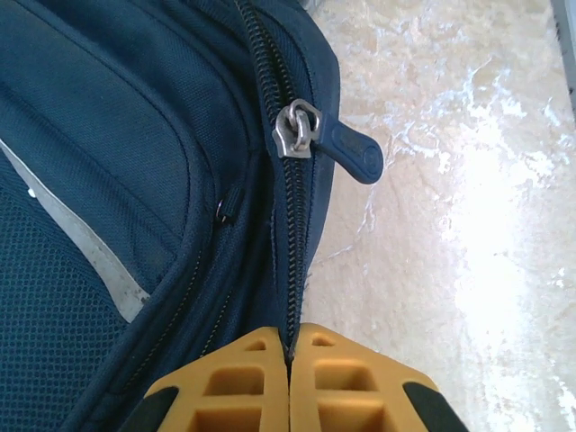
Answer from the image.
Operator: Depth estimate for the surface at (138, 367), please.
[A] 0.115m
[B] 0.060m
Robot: A
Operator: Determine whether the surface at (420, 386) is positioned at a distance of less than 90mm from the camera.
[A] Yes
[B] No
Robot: A
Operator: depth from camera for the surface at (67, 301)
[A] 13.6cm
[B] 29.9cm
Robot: A
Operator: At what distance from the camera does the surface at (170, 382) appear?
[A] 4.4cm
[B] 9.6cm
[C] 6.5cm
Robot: C
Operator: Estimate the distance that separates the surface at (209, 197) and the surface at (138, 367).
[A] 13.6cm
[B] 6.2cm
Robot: B
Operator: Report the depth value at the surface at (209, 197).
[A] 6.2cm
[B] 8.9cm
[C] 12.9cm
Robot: C
